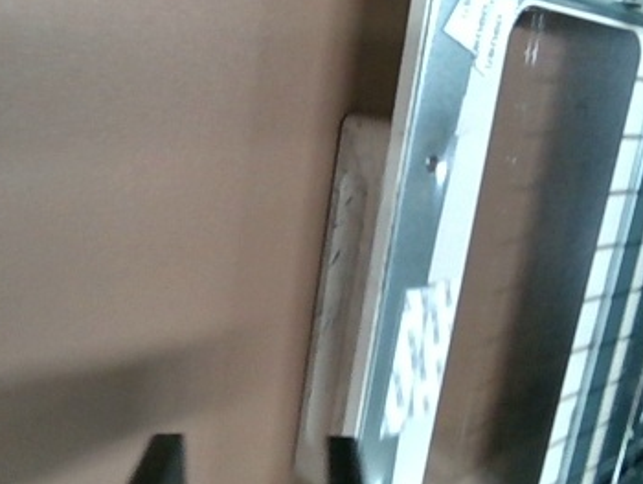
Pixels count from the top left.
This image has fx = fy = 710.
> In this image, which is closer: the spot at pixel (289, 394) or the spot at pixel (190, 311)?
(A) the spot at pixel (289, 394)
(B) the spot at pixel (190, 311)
(B)
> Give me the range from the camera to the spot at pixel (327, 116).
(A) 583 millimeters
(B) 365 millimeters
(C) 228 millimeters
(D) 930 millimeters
(C)
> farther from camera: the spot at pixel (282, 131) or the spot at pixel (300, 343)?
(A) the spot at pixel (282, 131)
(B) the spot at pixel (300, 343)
(B)
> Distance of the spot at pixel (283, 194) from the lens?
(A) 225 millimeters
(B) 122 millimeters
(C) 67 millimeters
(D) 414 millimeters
(A)
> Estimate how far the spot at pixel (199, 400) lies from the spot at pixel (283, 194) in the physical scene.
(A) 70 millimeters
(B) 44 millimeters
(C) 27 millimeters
(A)
